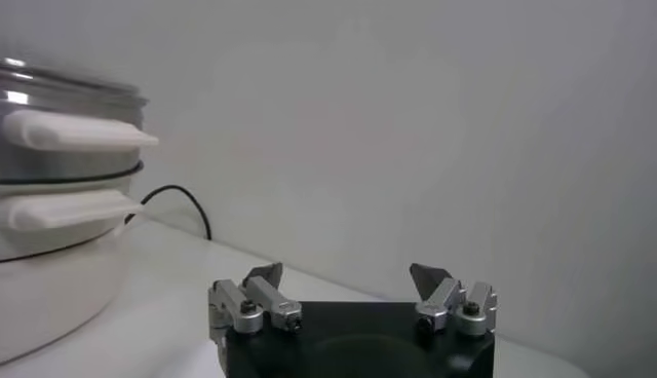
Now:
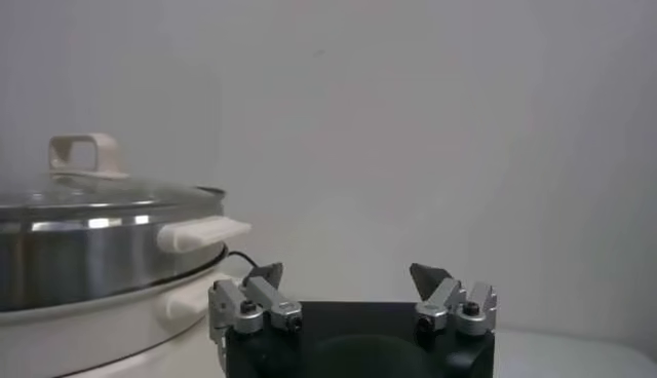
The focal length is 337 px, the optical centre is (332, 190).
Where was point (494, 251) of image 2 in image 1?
[455, 236]
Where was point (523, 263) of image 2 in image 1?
[483, 255]
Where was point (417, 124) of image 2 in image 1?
[402, 79]
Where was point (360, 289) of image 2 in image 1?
[306, 250]
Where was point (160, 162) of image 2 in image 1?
[115, 72]
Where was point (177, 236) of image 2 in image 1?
[28, 125]
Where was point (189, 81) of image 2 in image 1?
out of view
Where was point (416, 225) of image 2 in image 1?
[378, 192]
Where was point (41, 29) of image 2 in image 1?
out of view
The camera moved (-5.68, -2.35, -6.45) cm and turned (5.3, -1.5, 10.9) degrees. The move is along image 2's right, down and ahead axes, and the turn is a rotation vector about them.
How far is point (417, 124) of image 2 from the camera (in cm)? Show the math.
Match in image 1: (402, 79)
Lens distortion: small
With the camera's turn undone = (402, 79) rotated by (-5.3, 1.5, -10.9) degrees = (390, 100)
Parallax in x = 390 - 417 = -27 px
Pixels from centre = 390 - 332 = 58 px
Depth = (focal length * move right - pixels from centre * move ahead) / parallax = (337 * (-5.68) - 58 * (-6.45)) / (-27) = (-1914.16 - (-374.1)) / (-27) = -1540.06 / (-27) = 57.0 cm
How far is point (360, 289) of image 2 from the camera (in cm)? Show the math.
Match in image 1: (306, 250)
Lens distortion: small
With the camera's turn undone = (306, 250) rotated by (-5.3, 1.5, -10.9) degrees = (329, 286)
Parallax in x = 329 - 360 = -31 px
Pixels from centre = 329 - 332 = -3 px
Depth = (focal length * move right - pixels from centre * move ahead) / parallax = (337 * (-5.68) - (-3) * (-6.45)) / (-31) = (-1914.16 - 19.35) / (-31) = -1933.51 / (-31) = 62.4 cm
